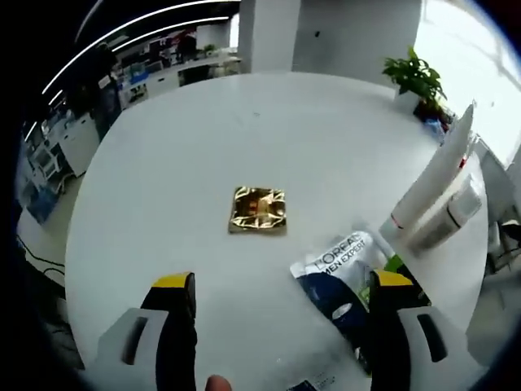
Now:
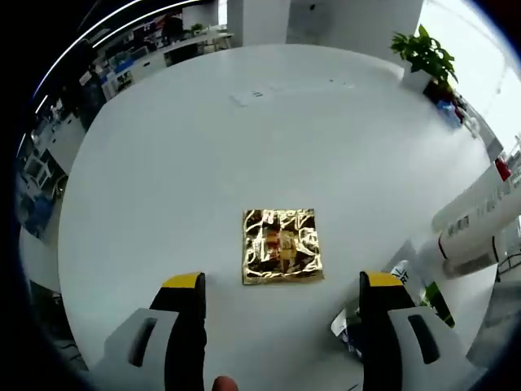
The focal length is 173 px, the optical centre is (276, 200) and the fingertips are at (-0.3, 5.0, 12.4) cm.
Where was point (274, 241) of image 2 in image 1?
[254, 206]
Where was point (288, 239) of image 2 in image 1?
[264, 205]
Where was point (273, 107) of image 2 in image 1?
[269, 124]
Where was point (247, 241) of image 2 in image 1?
[235, 205]
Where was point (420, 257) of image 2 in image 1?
[380, 231]
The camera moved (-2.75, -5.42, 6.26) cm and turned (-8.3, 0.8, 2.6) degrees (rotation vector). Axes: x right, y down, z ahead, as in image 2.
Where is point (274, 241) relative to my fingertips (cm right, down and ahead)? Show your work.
Match in image 1: (254, 206)
Lens distortion: small
Corrected for the turn = (254, 206) rotated by (8.3, -0.8, -2.6) degrees = (251, 182)
Disparity in y = 182 − 241 = -59 px
Pixels from centre = 182 − 200 = -18 px
Depth = (focal length × move down − pixels from centre × move ahead) ÷ disparity = (173 × (-5.42) − (-18) × 6.26) ÷ (-59) = (-937.66 − (-112.68)) ÷ (-59) = -824.98 ÷ (-59) = 14.0 cm
Right of the camera = (x − centre x) × depth ÷ focal length = (274 − 276) × 14.0 ÷ 173 = -0.2 cm
Down from the camera = (y − centre y) × depth ÷ focal length = (241 − 200) × 14.0 ÷ 173 = 3.3 cm
From the fingertips = (right, down, depth) − fingertips = (-0.2, 3.3, 14.0) − (-0.3, 5.0, 12.4) = (0.1, -1.7, 1.6) cm
Between the fingers? no
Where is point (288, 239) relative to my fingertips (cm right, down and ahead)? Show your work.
Match in image 1: (264, 205)
Lens distortion: small
Corrected for the turn = (264, 205) rotated by (8.3, -0.8, -2.6) degrees = (261, 180)
Disparity in y = 180 − 239 = -59 px
Pixels from centre = 180 − 200 = -20 px
Depth = (focal length × move down − pixels from centre × move ahead) ÷ disparity = (173 × (-5.42) − (-20) × 6.26) ÷ (-59) = (-937.66 − (-125.2)) ÷ (-59) = -812.46 ÷ (-59) = 13.8 cm
Right of the camera = (x − centre x) × depth ÷ focal length = (288 − 276) × 13.8 ÷ 173 = 1.0 cm
Down from the camera = (y − centre y) × depth ÷ focal length = (239 − 200) × 13.8 ÷ 173 = 3.1 cm
From the fingertips = (right, down, depth) − fingertips = (1.0, 3.1, 13.8) − (-0.3, 5.0, 12.4) = (1.3, -1.9, 1.4) cm
Between the fingers? no
